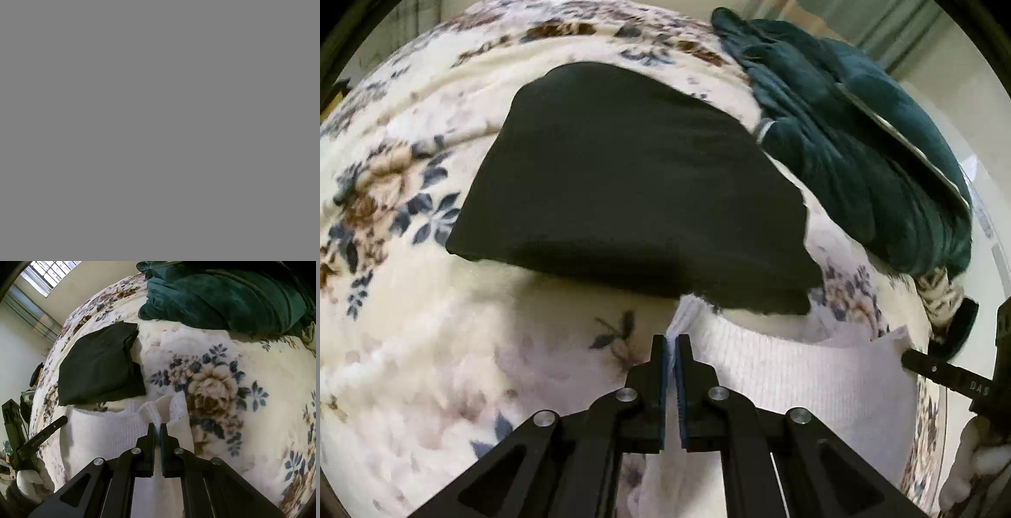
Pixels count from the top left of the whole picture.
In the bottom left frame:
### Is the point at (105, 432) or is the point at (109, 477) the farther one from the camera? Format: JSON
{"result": "point at (105, 432)"}

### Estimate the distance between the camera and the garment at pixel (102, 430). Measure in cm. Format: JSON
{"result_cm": 18.9}

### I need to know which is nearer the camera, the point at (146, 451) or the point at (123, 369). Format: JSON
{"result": "point at (146, 451)"}

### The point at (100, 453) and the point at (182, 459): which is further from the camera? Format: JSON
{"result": "point at (100, 453)"}

